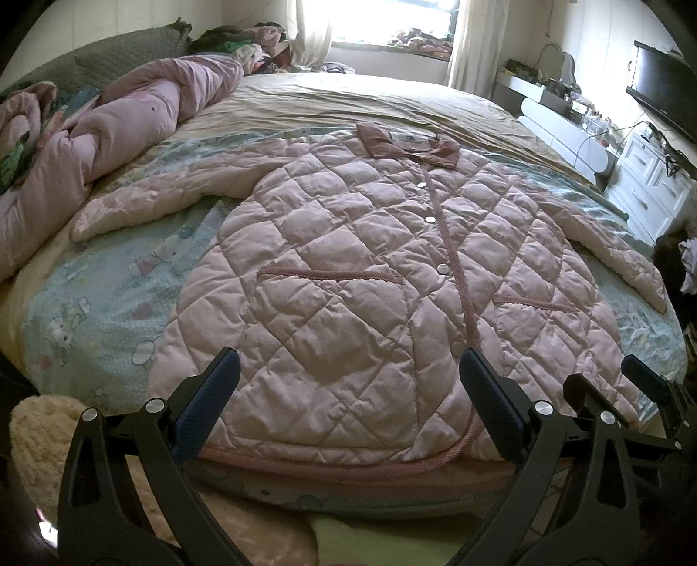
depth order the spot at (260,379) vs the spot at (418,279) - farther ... spot at (418,279)
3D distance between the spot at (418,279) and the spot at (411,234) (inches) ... 2.9
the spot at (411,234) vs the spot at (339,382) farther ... spot at (411,234)
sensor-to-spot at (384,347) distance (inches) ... 7.7
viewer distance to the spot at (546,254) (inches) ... 10.9
